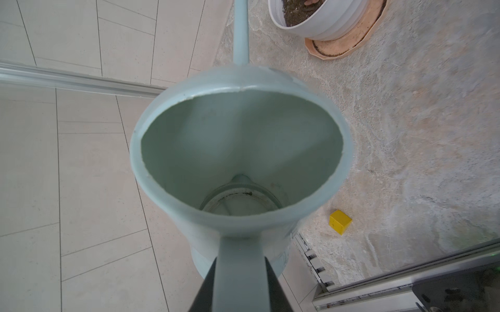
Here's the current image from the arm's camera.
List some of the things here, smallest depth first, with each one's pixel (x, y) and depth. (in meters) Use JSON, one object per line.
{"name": "white flower pot", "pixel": [334, 19], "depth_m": 0.245}
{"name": "terracotta plant saucer", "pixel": [341, 47], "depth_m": 0.310}
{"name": "yellow cube", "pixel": [339, 221], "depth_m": 0.323}

